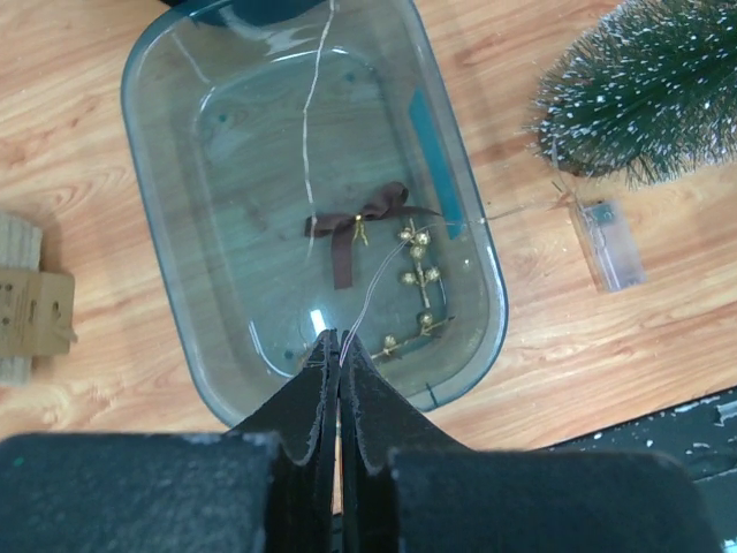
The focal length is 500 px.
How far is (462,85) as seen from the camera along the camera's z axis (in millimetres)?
471

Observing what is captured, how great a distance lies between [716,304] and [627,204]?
0.117m

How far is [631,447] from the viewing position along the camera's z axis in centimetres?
44.4

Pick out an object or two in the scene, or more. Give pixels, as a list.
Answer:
- thin wire [371,285]

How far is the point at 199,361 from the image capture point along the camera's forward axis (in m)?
0.381

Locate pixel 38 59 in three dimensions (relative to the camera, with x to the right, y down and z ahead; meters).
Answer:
(-0.334, -0.220, 0.485)

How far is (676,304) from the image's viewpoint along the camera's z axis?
1.486 feet

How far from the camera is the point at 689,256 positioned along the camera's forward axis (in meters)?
0.455

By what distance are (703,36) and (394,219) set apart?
0.255m

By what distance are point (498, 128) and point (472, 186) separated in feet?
0.383

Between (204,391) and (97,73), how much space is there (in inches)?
13.45

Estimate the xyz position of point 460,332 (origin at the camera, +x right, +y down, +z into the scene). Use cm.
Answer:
(8.1, 5.0, 44.9)

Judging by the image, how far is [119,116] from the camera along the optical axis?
479 millimetres

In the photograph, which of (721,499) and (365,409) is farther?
(721,499)

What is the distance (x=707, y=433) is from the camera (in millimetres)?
443

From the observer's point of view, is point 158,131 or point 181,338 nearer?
point 181,338

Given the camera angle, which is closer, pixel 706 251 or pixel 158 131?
pixel 158 131

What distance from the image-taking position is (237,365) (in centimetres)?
46.1
